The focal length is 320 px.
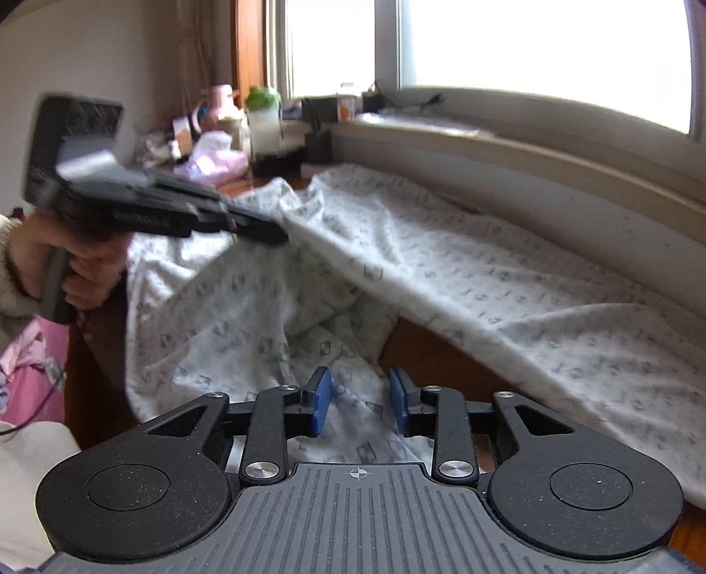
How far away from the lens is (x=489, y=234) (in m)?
0.351

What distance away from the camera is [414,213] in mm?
404

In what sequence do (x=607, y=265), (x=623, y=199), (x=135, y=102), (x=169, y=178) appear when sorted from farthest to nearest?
(x=135, y=102) → (x=607, y=265) → (x=623, y=199) → (x=169, y=178)

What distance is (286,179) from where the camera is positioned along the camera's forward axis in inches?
24.01

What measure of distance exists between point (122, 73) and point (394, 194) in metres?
1.725

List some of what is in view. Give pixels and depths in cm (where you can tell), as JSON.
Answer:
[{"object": "wooden table", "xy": [424, 353]}, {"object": "garment", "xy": [486, 274], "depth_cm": 28.5}, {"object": "pink bag", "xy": [31, 380]}]

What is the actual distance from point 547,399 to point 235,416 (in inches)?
6.25

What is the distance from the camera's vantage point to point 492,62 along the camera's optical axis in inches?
16.91

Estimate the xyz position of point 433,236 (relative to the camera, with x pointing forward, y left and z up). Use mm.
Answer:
(340, -77, 62)

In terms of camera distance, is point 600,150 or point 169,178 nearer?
point 169,178

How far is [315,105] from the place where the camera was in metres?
0.595

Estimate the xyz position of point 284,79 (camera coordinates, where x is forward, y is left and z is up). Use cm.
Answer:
(100.6, 27.2, 78.2)

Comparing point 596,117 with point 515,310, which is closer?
point 515,310

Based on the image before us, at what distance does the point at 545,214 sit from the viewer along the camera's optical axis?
0.346 meters

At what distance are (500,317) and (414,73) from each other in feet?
1.868

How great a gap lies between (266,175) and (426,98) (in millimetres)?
352

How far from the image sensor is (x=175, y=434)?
0.069 m

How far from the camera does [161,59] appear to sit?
3.814 feet
